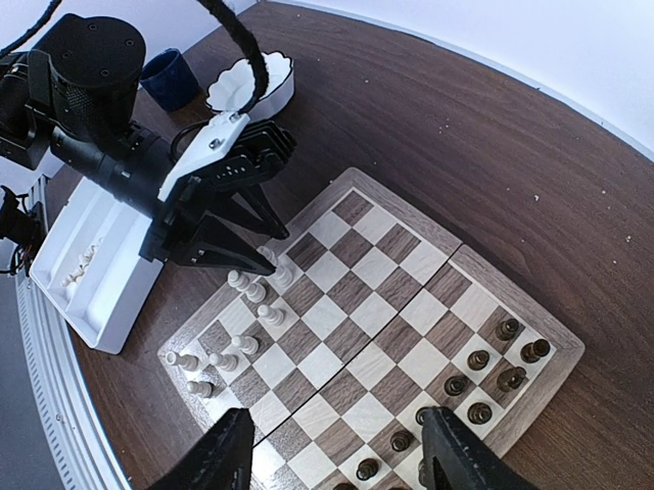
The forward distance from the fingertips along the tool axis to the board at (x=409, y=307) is 17.0 centimeters.
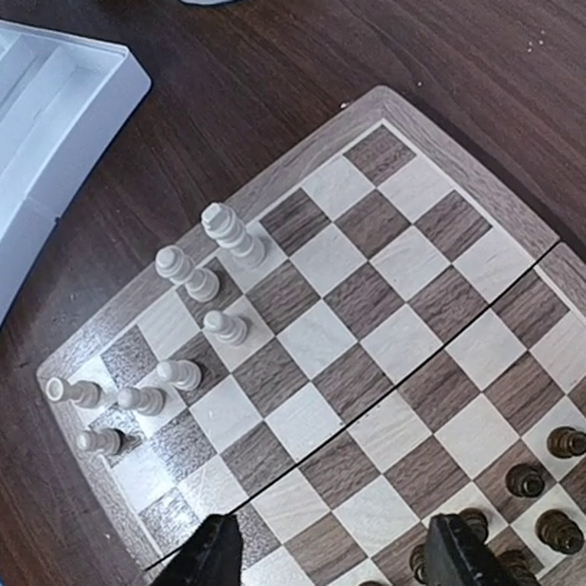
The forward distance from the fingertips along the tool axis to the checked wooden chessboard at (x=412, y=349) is 13.8 centimeters.
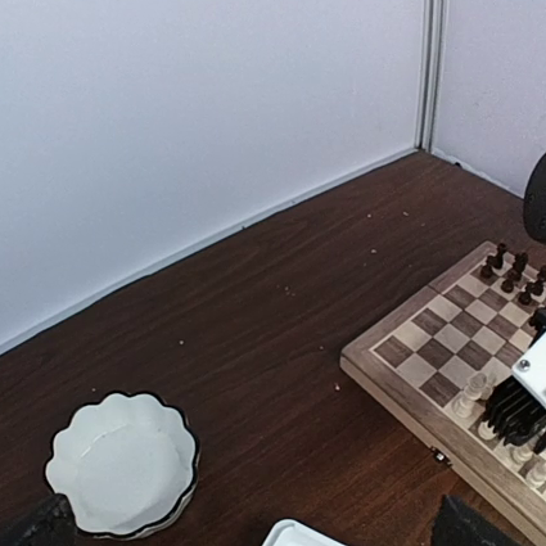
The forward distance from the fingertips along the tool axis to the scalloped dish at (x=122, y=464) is 20.9 centimeters.
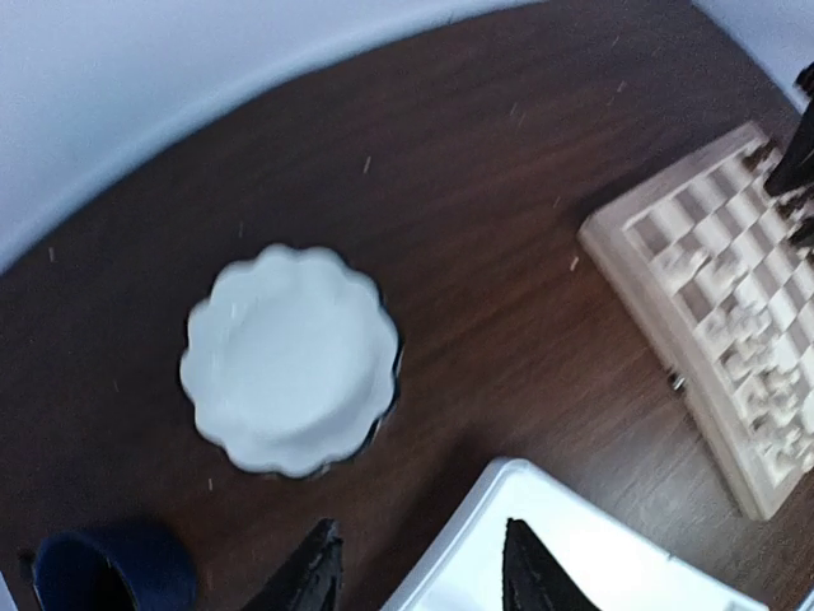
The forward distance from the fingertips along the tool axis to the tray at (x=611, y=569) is 9.0 centimeters.
